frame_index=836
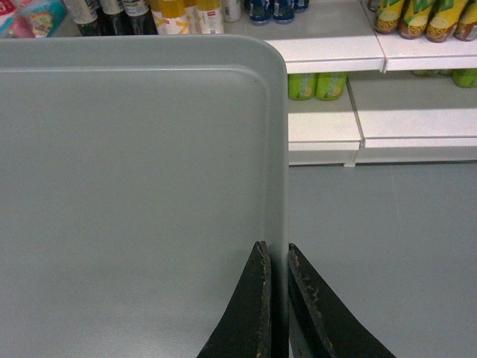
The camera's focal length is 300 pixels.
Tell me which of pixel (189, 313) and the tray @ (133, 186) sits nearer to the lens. Pixel (189, 313) is the nearer one.
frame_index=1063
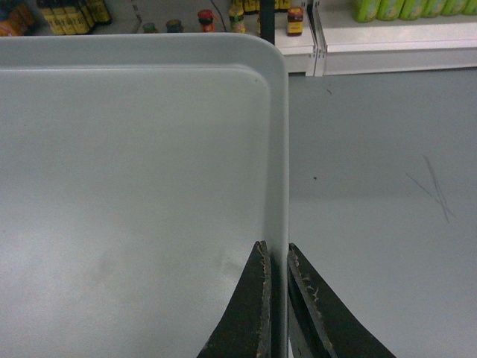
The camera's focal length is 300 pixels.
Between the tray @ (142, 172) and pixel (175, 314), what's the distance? Best guess: 6.2 cm.
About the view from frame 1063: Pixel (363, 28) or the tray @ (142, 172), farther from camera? My answer is pixel (363, 28).
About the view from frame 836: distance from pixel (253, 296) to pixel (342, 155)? Straight line: 102.1 cm.
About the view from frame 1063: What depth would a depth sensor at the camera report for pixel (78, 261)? The depth is 10.8 cm.
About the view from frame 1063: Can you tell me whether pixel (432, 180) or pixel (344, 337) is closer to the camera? Pixel (344, 337) is nearer.
